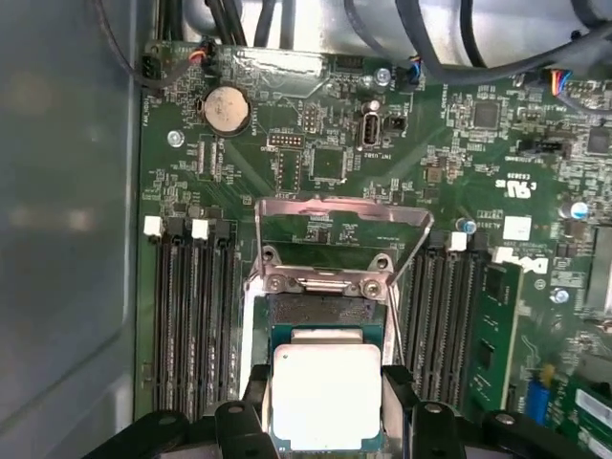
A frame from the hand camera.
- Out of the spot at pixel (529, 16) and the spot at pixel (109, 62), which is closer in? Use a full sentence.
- Between the spot at pixel (529, 16) and the spot at pixel (109, 62), the one closer to the camera is the spot at pixel (109, 62).
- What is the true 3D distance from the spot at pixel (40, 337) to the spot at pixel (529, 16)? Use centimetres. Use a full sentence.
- The distance of the spot at pixel (40, 337) from the spot at pixel (529, 16) is about 25.4cm.
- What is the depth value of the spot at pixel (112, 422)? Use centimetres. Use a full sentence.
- The distance from the camera to the spot at pixel (112, 422) is 17.8cm.
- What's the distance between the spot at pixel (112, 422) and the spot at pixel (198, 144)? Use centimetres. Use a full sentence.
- The distance of the spot at pixel (112, 422) from the spot at pixel (198, 144) is about 13.8cm.
